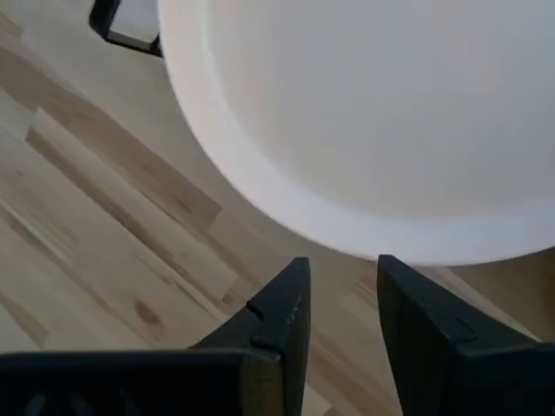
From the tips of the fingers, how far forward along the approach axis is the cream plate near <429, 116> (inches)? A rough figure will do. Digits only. 2
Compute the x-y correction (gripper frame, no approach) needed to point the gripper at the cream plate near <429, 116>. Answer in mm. right by 36, up by 38
